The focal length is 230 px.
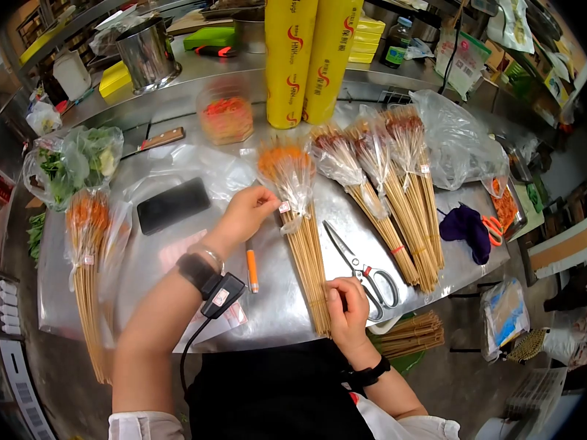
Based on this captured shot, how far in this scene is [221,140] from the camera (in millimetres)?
475

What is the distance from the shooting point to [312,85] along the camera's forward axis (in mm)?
429

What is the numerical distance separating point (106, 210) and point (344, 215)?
1.694 ft

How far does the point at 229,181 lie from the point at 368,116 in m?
0.338

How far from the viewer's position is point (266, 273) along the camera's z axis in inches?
15.77

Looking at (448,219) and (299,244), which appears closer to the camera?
(299,244)

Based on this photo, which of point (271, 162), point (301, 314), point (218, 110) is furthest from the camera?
point (218, 110)

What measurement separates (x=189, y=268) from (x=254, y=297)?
0.157 meters

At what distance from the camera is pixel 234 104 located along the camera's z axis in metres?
0.476

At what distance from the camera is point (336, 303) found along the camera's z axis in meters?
0.323

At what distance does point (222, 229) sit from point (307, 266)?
0.160 m

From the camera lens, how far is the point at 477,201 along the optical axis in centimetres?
53.9

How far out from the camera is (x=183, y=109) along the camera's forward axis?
20.44 inches

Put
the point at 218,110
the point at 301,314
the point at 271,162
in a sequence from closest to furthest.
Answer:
the point at 301,314, the point at 271,162, the point at 218,110

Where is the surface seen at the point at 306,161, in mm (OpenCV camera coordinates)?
(25, -117, 439)

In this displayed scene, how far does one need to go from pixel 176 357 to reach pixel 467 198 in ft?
2.830

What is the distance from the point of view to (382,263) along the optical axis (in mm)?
420

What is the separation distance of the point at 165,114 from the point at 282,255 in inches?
20.44

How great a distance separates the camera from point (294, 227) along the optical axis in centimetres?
39.0

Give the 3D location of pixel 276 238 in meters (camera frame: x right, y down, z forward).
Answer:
(-0.033, 0.036, 0.434)

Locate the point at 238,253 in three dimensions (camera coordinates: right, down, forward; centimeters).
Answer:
(-10.4, 6.2, 41.3)
